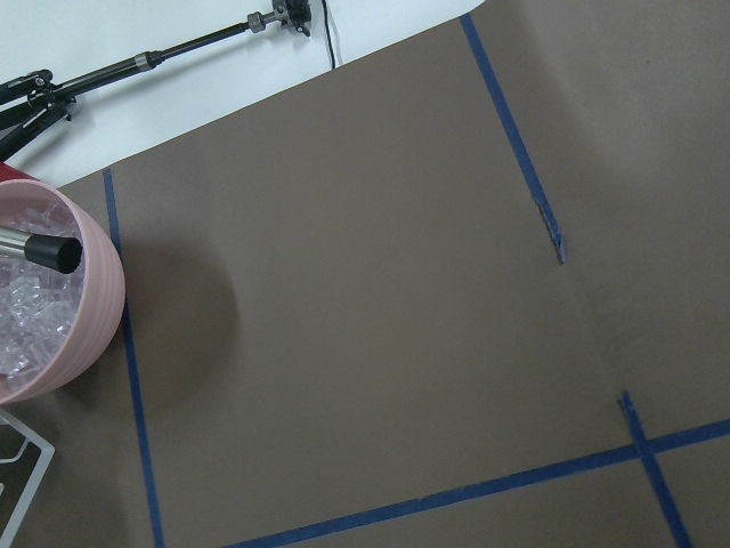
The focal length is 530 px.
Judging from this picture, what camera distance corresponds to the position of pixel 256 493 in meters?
0.44

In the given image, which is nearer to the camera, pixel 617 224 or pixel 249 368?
pixel 617 224

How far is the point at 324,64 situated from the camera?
2.069 ft

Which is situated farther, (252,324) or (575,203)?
(252,324)

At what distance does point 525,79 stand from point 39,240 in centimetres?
43.0

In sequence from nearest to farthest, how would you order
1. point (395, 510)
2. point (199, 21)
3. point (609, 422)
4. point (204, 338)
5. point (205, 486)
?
point (609, 422), point (395, 510), point (205, 486), point (204, 338), point (199, 21)

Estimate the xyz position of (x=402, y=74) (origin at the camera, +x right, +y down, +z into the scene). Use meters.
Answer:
(0.034, -0.188, 0.494)

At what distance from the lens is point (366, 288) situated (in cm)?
45.8

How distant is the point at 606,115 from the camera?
17.08 inches

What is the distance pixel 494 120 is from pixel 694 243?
0.18 metres

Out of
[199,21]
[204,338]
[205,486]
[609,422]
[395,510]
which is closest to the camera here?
[609,422]

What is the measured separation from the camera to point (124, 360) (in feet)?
1.66

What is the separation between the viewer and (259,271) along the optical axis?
49.0 cm

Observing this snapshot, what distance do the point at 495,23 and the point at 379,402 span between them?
35.1cm

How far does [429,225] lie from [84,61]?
586 millimetres

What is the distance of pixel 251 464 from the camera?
1.481 ft

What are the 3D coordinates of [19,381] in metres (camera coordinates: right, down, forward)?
(-0.296, 0.090, 0.453)

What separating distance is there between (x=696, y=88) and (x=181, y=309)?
0.48 metres

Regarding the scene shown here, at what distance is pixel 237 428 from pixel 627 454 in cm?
31.0

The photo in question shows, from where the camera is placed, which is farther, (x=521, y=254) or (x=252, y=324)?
(x=252, y=324)

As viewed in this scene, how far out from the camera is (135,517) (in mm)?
469

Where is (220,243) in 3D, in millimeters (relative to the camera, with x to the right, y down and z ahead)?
(-138, -32, 507)

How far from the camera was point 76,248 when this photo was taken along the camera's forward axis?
44.4 centimetres
